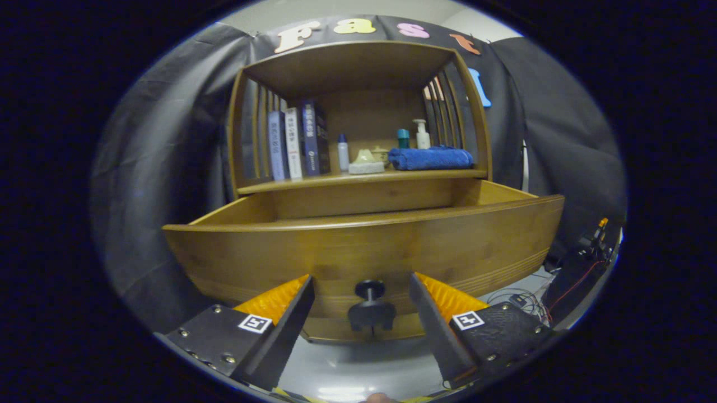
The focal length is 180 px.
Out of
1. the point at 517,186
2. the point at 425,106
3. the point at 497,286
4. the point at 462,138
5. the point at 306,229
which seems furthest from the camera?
the point at 517,186

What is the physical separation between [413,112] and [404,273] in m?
0.67

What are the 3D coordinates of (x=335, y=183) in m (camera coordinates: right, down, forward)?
(-0.048, -0.053, 0.323)

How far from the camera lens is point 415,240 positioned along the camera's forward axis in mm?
142

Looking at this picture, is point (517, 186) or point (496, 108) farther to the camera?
point (517, 186)

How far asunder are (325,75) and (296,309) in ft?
2.12

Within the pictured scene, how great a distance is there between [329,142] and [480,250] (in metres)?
0.62

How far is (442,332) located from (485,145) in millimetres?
396

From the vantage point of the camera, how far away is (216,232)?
13.6cm

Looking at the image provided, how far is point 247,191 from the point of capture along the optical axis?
33.1 cm

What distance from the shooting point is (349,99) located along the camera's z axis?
57.7cm

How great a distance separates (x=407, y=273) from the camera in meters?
0.15

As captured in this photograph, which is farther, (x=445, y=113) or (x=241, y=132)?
(x=445, y=113)

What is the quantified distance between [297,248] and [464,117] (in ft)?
2.86

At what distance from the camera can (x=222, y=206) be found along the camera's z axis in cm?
61.0

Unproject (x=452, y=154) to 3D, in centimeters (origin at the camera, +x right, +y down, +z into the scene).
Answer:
(19.5, -13.7, 34.8)

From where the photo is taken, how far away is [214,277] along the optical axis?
15.7 cm

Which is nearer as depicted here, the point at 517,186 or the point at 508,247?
the point at 508,247

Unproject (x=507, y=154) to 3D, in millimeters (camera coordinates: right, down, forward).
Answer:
(769, -333, 699)

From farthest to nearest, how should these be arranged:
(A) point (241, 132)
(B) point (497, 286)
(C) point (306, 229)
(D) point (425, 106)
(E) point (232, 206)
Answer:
(D) point (425, 106), (A) point (241, 132), (E) point (232, 206), (B) point (497, 286), (C) point (306, 229)

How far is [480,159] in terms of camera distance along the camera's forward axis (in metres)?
0.33

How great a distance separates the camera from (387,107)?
1.922 ft

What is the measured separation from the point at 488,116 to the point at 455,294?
98.7 cm
